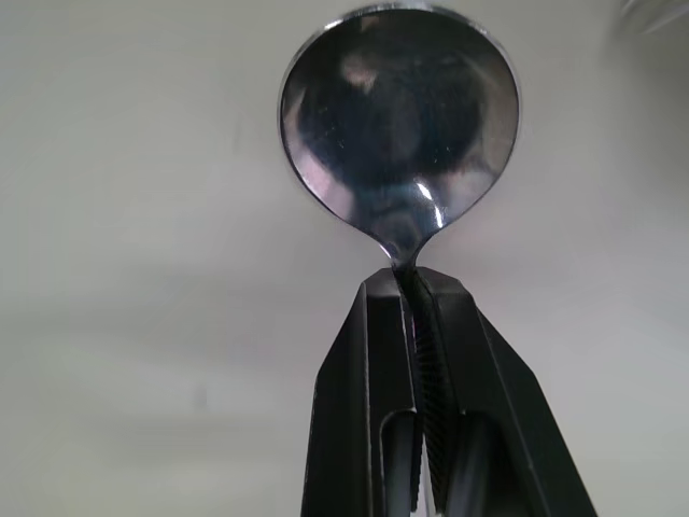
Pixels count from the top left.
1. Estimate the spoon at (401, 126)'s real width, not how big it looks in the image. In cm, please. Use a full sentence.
To fit around the spoon at (401, 126), the fingers should spread 4.5 centimeters.
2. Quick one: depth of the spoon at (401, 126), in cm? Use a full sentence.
The spoon at (401, 126) has a depth from the camera of 8.7 centimeters.
